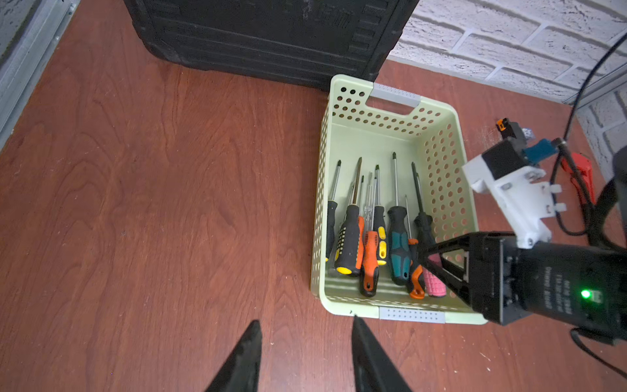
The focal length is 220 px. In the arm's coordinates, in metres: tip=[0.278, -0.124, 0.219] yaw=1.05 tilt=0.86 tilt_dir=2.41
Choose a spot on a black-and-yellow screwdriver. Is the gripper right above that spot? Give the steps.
Black-and-yellow screwdriver: pixel (349, 255)
Spot straight below the gripper: (273, 301)
Error right in the picture ≈ 0.092 m
Error up in the picture ≈ 0.052 m
Picture right, in the arm's axes = (cos(yaw), sin(yaw)) = (cos(1.05), sin(1.05)) = (0.498, 0.867)
Picture up, in the arm's axes = (-sin(yaw), cos(yaw)) = (-0.867, 0.498)
Move = error right · picture right + error up · picture up = 0.092 · (0.498, 0.867) + 0.052 · (-0.867, 0.498) = (0.001, 0.106) m
Goal = tip + move = (0.278, -0.124) + (0.001, 0.106) = (0.279, -0.018) m
Length of the move = √(0.001² + 0.106²) = 0.106 m
Lined up (within 0.02 m)? 0.106 ≥ 0.02, so no
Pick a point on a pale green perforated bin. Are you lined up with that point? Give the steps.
Pale green perforated bin: pixel (362, 131)
Spot straight below the gripper: (273, 301)
Error right in the picture ≈ 0.148 m
Error up in the picture ≈ 0.267 m
Picture right, in the arm's axes = (cos(yaw), sin(yaw)) = (cos(1.05), sin(1.05)) = (0.498, 0.867)
Picture up, in the arm's axes = (-sin(yaw), cos(yaw)) = (-0.867, 0.498)
Move = error right · picture right + error up · picture up = 0.148 · (0.498, 0.867) + 0.267 · (-0.867, 0.498) = (-0.158, 0.261) m
Goal = tip + move = (0.278, -0.124) + (-0.158, 0.261) = (0.120, 0.137) m
Length of the move = √((-0.158)² + 0.261²) = 0.305 m
Lined up (within 0.02 m)? 0.305 ≥ 0.02, so no
